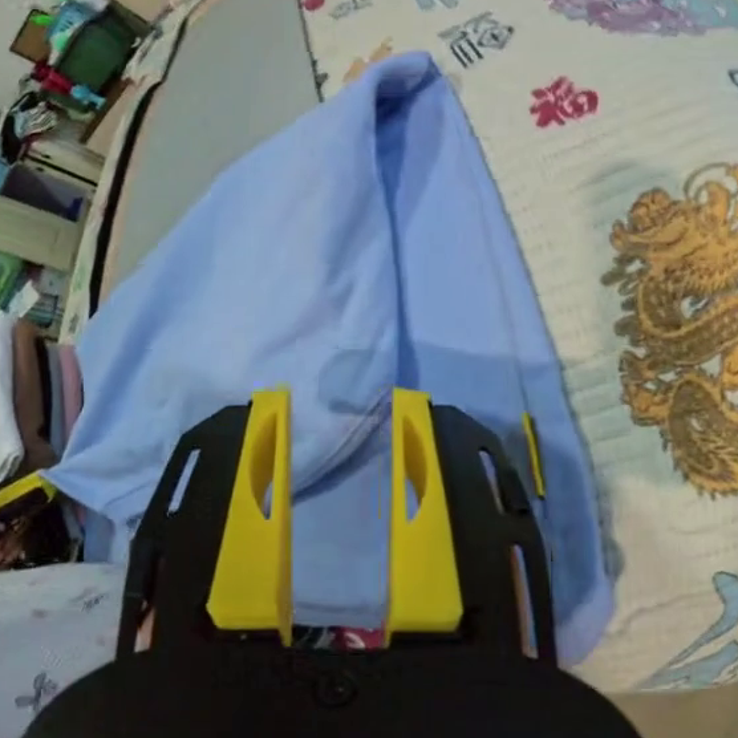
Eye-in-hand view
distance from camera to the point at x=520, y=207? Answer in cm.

26.4 centimetres.

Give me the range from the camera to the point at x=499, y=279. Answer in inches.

9.9 inches.

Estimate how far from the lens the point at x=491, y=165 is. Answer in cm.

28.1 centimetres.

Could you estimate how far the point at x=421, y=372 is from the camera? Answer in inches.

10.2 inches.

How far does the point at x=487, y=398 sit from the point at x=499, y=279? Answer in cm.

8.3 centimetres.

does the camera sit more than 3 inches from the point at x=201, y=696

No.

